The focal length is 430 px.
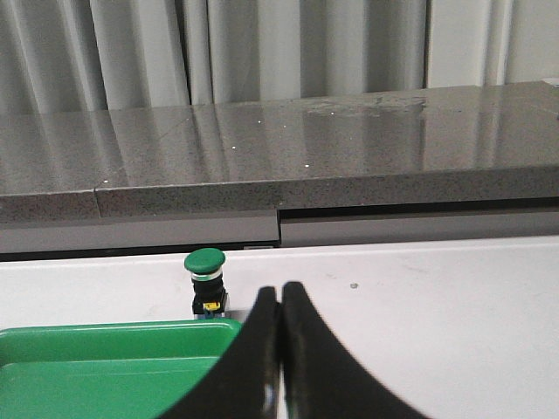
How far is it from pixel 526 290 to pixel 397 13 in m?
0.808

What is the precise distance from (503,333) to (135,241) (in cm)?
44.0

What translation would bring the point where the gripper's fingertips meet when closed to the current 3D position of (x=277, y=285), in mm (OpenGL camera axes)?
(-2, -66, -370)

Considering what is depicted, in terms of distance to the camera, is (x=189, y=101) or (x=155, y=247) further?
(x=189, y=101)

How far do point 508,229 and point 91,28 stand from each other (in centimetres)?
105.4

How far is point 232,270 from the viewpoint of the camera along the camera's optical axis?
1.724 ft

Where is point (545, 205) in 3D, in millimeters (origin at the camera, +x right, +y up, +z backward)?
(332, -8, -536)

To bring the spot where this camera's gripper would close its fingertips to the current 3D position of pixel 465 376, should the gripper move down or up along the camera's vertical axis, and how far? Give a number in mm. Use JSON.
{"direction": "down", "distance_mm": 111}

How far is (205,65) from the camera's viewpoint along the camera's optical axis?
1098 millimetres

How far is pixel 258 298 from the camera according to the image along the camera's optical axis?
0.104 meters

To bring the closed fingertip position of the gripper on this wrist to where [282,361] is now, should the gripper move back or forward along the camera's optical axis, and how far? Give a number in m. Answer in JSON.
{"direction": "back", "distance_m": 0.027}

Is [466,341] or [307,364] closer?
[307,364]

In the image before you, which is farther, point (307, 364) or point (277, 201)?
point (277, 201)

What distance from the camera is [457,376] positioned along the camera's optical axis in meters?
0.350

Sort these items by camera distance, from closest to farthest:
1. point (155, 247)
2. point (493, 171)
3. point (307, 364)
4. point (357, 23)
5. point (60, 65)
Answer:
point (307, 364) → point (493, 171) → point (155, 247) → point (357, 23) → point (60, 65)

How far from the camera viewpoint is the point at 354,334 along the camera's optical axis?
0.404m

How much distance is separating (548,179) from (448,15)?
0.656 metres

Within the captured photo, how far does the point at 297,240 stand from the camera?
1.877 feet

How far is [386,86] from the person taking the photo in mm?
1124

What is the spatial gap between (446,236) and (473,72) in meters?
0.667

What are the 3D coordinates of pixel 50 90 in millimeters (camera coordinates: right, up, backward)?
(-605, 291, -1159)

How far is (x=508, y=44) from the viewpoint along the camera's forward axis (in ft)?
3.319

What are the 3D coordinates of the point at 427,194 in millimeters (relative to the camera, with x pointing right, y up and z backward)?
(182, 6, -519)

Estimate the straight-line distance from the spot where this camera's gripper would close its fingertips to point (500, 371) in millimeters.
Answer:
315

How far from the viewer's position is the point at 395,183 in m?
0.517

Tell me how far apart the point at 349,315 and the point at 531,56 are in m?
0.920

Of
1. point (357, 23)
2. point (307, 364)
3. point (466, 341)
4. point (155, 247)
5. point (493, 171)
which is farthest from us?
point (357, 23)
